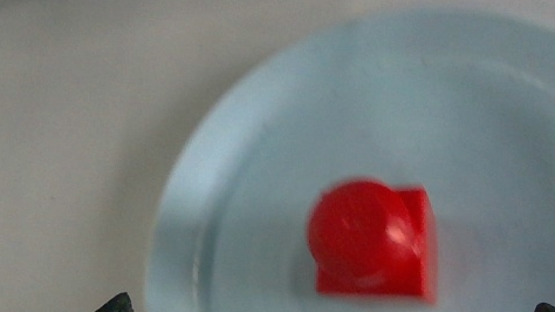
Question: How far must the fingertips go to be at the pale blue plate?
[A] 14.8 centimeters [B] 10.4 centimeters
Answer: B

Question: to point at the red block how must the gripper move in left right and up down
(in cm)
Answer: right by 1.2 centimeters; up by 0.6 centimeters

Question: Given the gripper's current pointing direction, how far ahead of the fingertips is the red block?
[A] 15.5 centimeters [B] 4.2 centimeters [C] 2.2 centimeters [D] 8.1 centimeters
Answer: C

